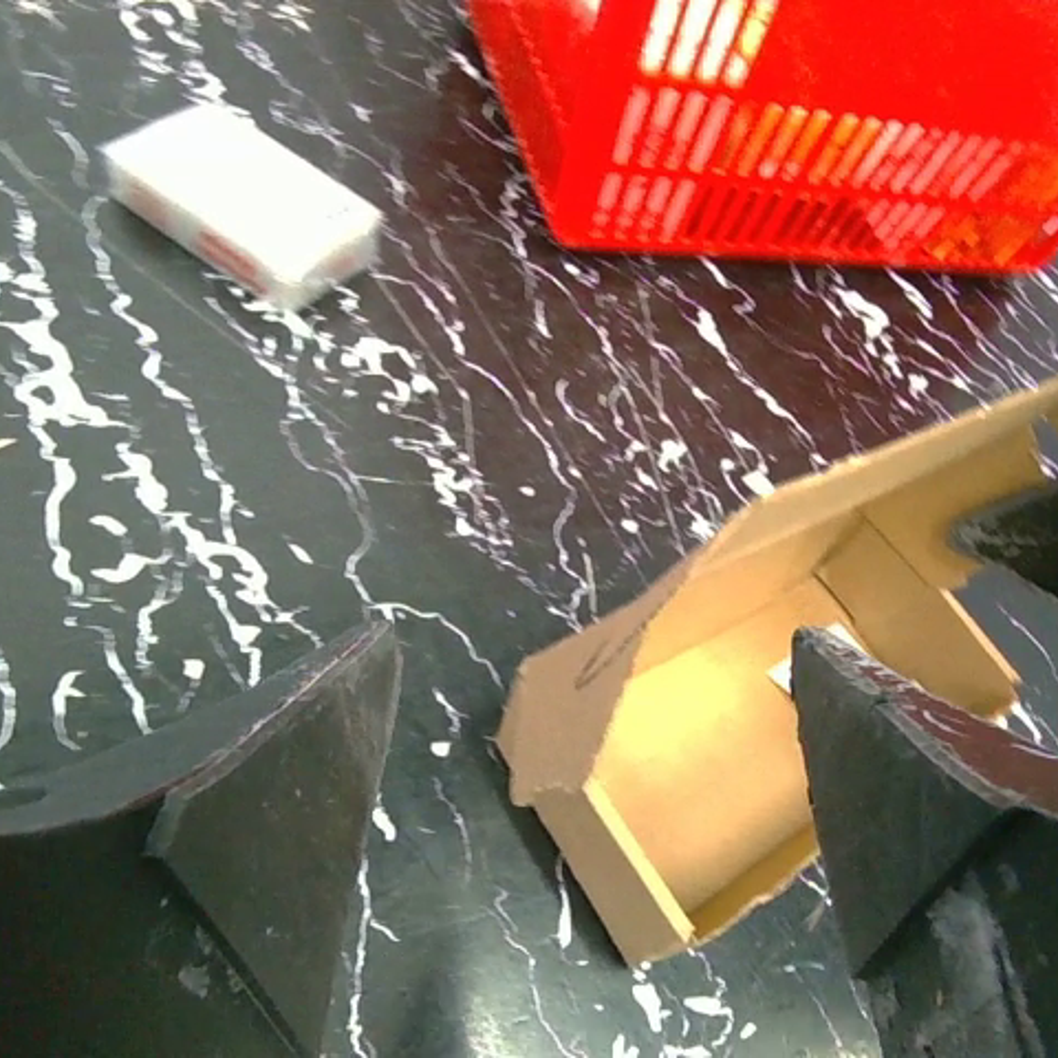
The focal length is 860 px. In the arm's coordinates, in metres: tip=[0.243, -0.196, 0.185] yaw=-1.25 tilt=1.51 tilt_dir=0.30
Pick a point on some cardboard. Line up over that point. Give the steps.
Cardboard: at (649, 732)
Going straight down, the gripper lands at: (439, 897)
Gap right in the picture ≈ 0.074 m
Gap up in the picture ≈ 0.067 m
Picture right, in the arm's axes = (cos(yaw), sin(yaw)) = (cos(-1.25), sin(-1.25)) = (0.315, -0.949)
Picture up, in the arm's axes = (-sin(yaw), cos(yaw)) = (0.949, 0.315)
Move = gap right × picture right + gap up × picture up = 0.074 × (0.315, -0.949) + 0.067 × (0.949, 0.315) = (0.087, -0.049) m
Goal = tip + move = (0.243, -0.196) + (0.087, -0.049) = (0.330, -0.245) m
Distance to move = √(0.087² + (-0.049)²) = 0.100 m
Already lined up (within 0.02 m)? 0.100 ≥ 0.02, so no
